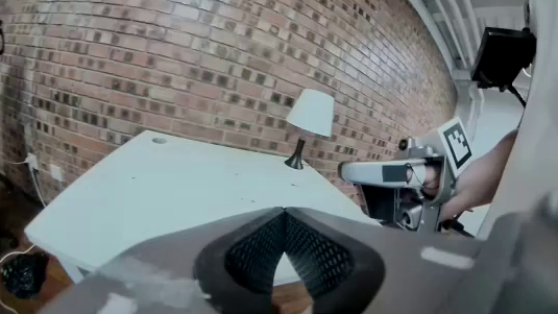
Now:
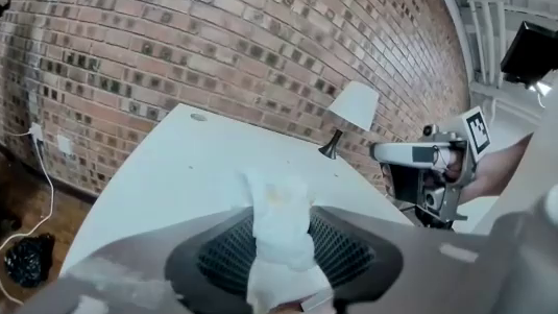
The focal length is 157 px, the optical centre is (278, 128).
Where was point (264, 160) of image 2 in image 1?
[208, 172]
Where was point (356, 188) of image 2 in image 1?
[314, 195]
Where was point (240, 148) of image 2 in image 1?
[187, 163]
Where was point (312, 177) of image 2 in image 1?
[258, 186]
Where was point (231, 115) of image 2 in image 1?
[192, 136]
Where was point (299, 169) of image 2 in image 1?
[246, 179]
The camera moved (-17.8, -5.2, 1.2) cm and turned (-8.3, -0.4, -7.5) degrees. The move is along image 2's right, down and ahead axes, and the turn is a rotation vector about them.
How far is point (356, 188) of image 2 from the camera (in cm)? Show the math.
Match in image 1: (314, 195)
Lens distortion: too large to triangulate
Depth by eye ~ 51.2 cm
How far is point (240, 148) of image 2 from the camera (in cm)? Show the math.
Match in image 1: (187, 163)
Lens distortion: too large to triangulate
Depth by eye ~ 44.4 cm
